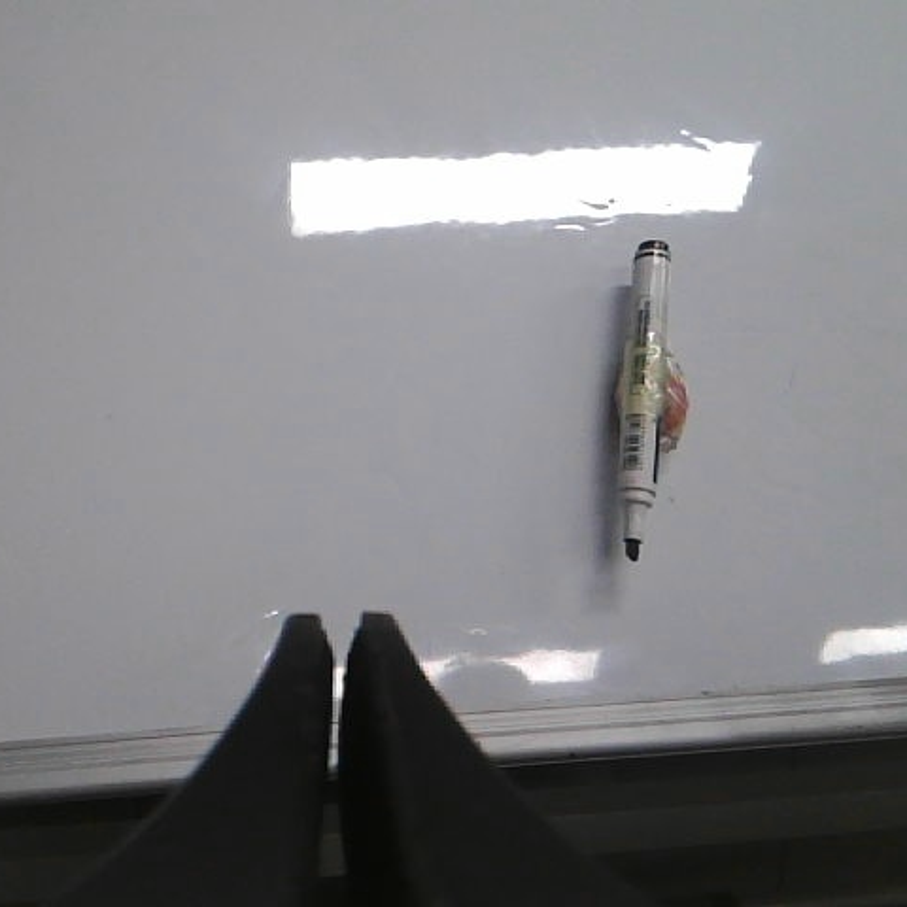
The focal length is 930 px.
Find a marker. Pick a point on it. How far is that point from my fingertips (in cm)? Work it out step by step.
Where the fingertips would meet: at (335, 680), depth ~ 11.6 cm
Marker: at (643, 373), depth ~ 36.9 cm
Ahead = object depth - fingertip depth = 36.9 - 11.6 = 25.3 cm
Right of the fingertips ~ 12.0 cm
Down from the fingertips ~ -5.0 cm
Distance = sqrt(ahead**2 + right**2 + down**2) = sqrt(25.3**2 + 12.0**2 + (-5.0)**2) = 28.4 cm
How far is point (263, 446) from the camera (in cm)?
36.8
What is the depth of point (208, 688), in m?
0.336
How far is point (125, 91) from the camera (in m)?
0.421
